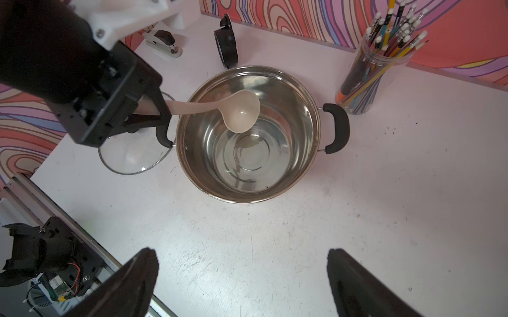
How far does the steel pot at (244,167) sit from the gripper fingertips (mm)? 335 mm
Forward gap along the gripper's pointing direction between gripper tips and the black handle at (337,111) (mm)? 240 mm
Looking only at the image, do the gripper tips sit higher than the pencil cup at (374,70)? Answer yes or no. No
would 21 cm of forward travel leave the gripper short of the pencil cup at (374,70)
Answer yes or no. Yes
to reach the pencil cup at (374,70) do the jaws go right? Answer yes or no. Yes
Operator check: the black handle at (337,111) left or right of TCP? Right
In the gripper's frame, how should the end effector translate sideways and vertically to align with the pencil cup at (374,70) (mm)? Right: 232 mm and up: 77 mm
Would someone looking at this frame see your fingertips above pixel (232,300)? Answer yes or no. Yes
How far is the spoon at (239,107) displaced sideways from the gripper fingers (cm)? Left: 1.8 cm
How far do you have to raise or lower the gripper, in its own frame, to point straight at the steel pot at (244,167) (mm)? Down: 123 mm
